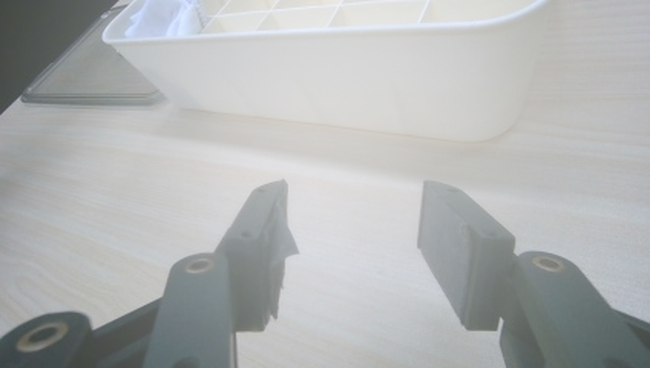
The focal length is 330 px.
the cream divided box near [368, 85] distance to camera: 16.5 centimetres
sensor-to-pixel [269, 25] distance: 23.7 centimetres
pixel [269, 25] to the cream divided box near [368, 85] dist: 11.5 centimetres
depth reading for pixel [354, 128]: 20.9 centimetres
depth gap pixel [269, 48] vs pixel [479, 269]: 9.5 centimetres
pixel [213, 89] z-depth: 23.3 centimetres
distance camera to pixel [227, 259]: 6.9 centimetres
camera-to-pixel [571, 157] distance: 15.7 centimetres
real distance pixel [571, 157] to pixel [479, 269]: 12.3 centimetres
